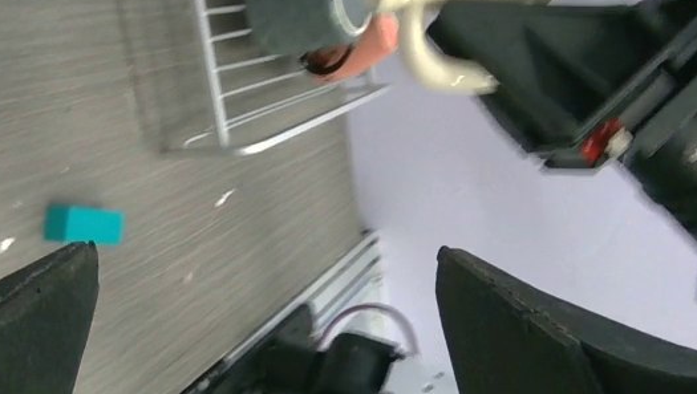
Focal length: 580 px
**Question:** Looking from the camera, how much further away is the spot at pixel [213, 308] than the teal block at [82, 222], in mm?
**Answer:** My estimate is 167 mm.

**Question:** What depth does the camera see the spot at pixel [161, 72] at, in mm?
**Answer:** I'd say 476 mm.

**Question:** What's the z-distance of the spot at pixel [37, 167] from the camera, in mm?
**Answer:** Somewhere near 372 mm.

**Question:** How much extra distance from the camera does the spot at pixel [430, 51] have compared with the spot at pixel [629, 350], in mm?
**Answer:** About 187 mm.

**Question:** How far away does the spot at pixel [539, 76] sit from the point where this was shot, in mm?
**Answer:** 262 mm, roughly.

**Question:** Quick one: depth of the spot at pixel [259, 210], in mm?
**Answer:** Approximately 613 mm.

